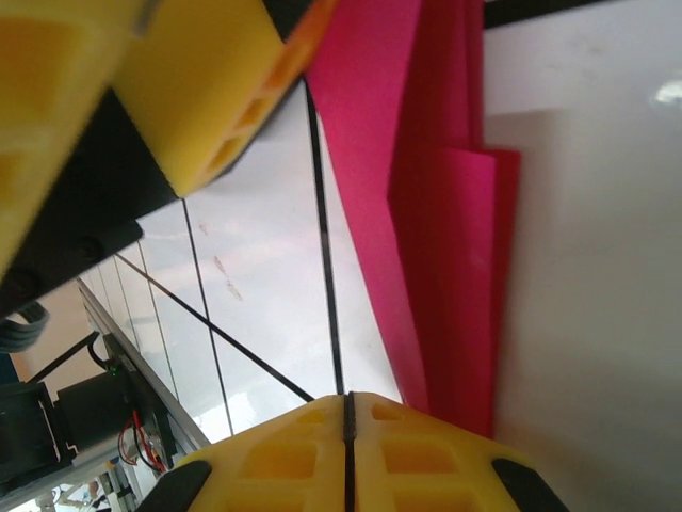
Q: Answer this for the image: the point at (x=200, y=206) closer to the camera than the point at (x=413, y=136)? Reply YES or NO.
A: NO
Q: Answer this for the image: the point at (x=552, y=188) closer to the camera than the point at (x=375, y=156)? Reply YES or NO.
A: YES
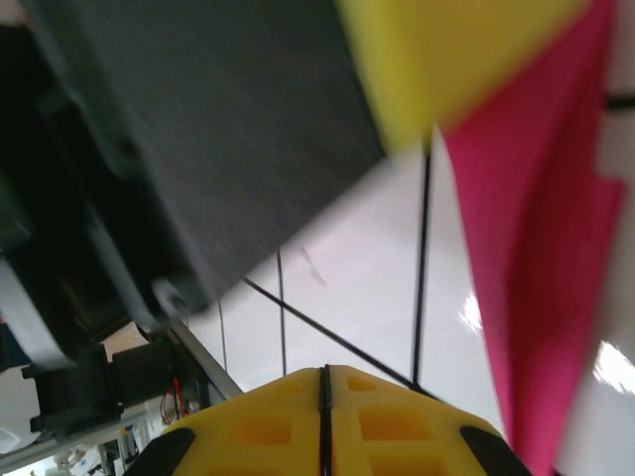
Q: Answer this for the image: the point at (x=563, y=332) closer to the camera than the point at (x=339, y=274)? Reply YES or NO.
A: YES
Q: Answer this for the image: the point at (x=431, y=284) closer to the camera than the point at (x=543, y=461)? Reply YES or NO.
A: NO
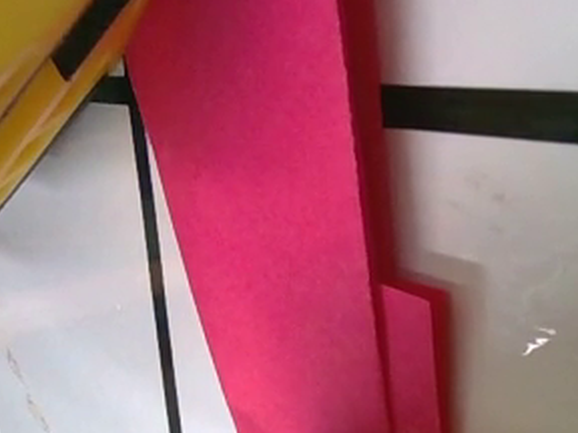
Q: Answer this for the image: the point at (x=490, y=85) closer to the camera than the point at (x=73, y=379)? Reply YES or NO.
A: YES
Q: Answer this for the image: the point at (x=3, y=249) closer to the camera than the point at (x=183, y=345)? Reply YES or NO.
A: NO
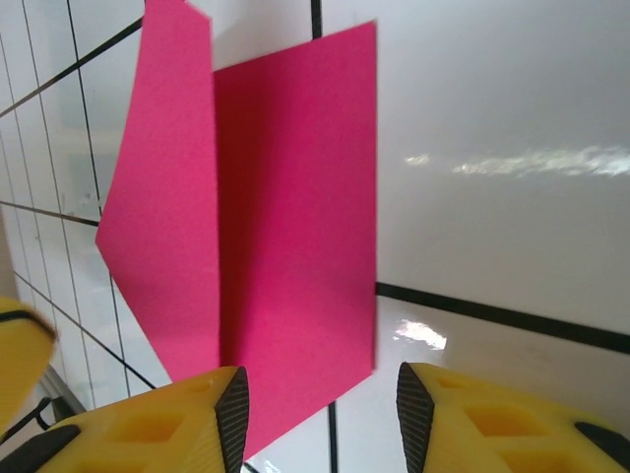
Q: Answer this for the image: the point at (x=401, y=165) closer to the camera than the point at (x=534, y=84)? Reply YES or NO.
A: NO
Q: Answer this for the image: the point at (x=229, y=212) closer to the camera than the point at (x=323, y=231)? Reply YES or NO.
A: NO
